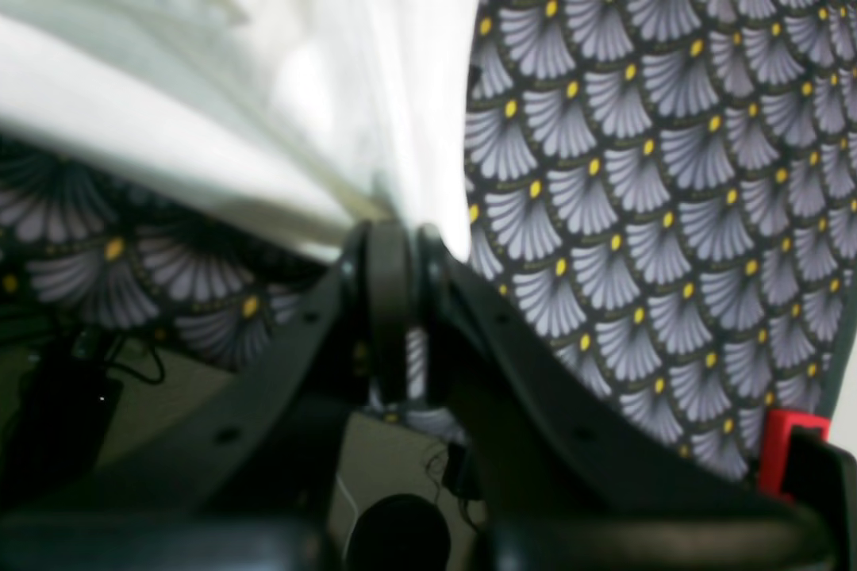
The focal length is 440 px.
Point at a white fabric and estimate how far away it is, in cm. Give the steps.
Pixel: (272, 108)
Endpoints: (0, 130), (463, 130)
Size in the image = 463 - 0 = 463 px
Physical size: about 12.2 cm
Depth = focal length * physical size / size in the image = 440 * 12.2 / 463 = 11.6 cm
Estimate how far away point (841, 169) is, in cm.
19.3
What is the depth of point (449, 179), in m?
0.13
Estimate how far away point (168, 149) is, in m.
0.11
